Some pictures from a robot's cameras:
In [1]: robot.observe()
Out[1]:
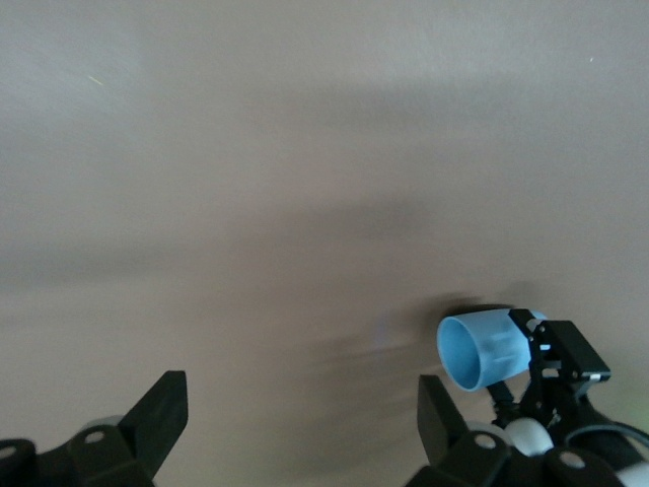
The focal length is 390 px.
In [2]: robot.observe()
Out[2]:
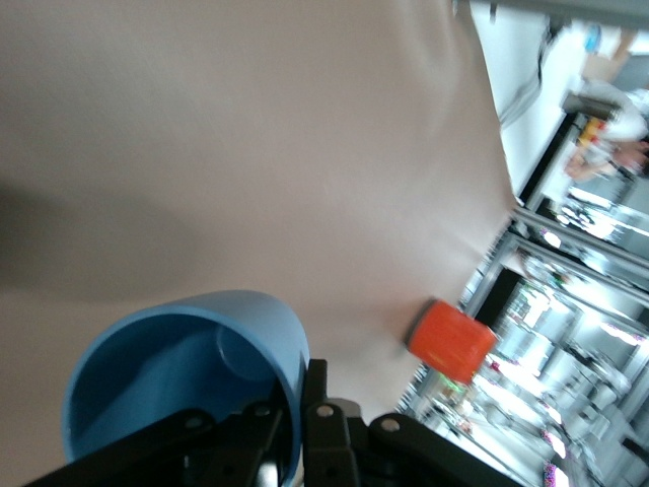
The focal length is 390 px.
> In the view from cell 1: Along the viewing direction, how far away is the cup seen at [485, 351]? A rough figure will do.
38 cm
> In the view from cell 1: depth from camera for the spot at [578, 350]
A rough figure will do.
33 cm
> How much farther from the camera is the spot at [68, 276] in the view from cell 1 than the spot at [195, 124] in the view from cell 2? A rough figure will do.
6 cm
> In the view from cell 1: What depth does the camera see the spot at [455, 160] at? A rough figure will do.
38 cm
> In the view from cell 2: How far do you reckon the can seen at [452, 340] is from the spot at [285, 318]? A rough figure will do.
98 cm
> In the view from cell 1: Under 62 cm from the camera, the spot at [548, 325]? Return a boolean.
True
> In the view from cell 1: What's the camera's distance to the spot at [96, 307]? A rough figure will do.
36 cm
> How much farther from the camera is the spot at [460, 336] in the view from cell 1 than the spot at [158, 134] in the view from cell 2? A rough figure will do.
18 cm
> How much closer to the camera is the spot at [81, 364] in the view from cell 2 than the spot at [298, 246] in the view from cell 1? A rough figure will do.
25 cm
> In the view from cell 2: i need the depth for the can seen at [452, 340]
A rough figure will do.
105 cm
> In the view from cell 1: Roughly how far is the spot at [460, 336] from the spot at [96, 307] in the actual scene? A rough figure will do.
37 cm
